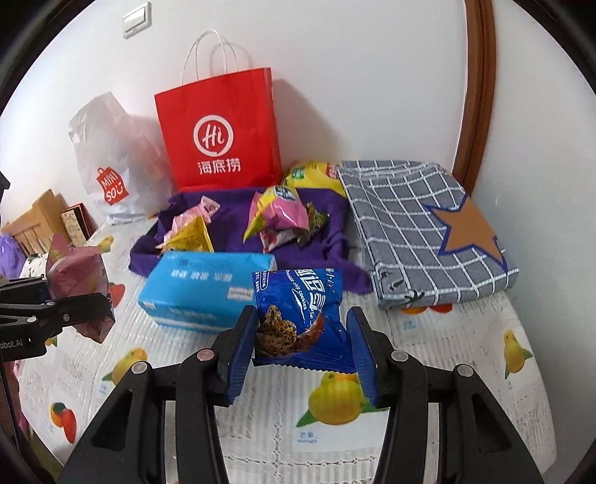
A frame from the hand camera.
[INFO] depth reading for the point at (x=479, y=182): 43.5cm
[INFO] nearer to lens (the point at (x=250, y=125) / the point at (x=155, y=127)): The point at (x=250, y=125)
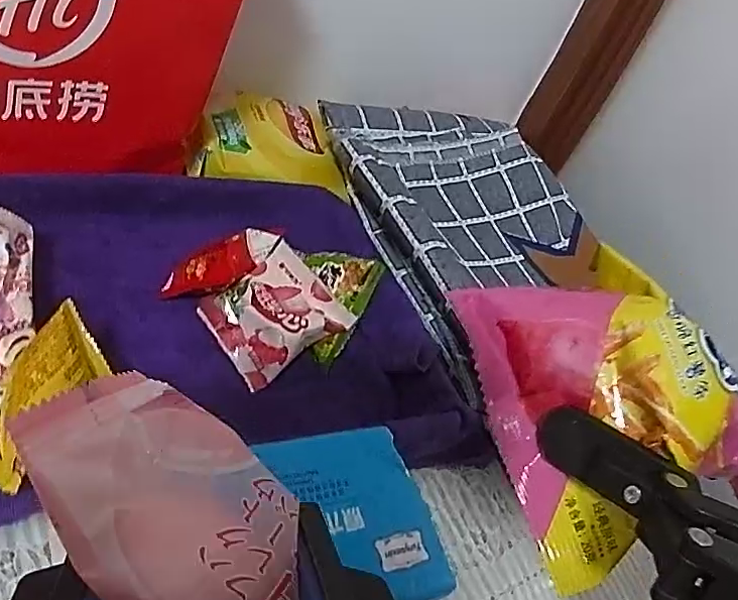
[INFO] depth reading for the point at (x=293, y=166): 46.2cm
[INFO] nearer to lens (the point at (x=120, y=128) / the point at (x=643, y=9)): The point at (x=120, y=128)
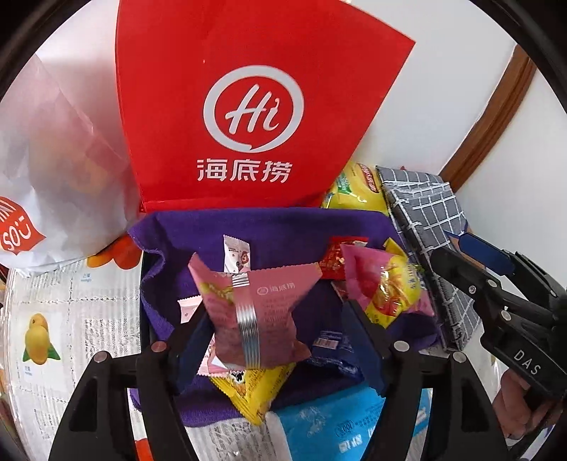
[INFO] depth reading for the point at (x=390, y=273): 18.7cm
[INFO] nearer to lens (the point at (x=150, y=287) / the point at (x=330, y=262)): The point at (x=150, y=287)
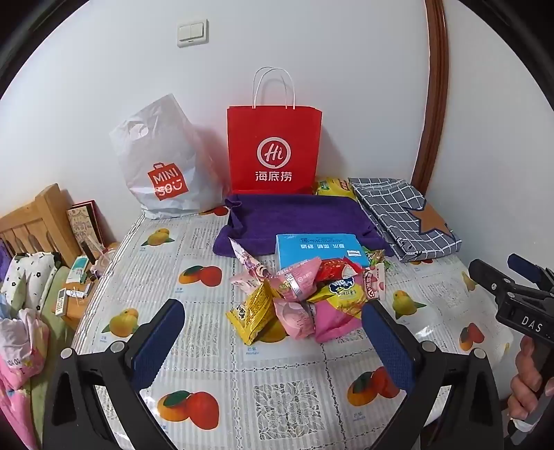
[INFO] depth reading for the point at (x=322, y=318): 27.7cm
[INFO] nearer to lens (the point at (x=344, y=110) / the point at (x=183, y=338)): The point at (x=183, y=338)
